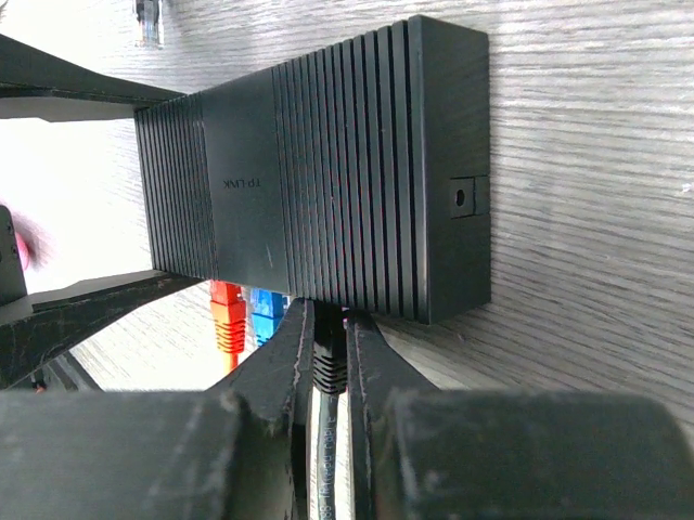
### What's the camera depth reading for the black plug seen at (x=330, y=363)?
Its depth is about 138mm.

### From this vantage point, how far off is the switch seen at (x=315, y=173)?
The camera is 121mm from the switch seen at (x=315, y=173).

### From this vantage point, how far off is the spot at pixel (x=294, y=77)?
122mm from the camera.

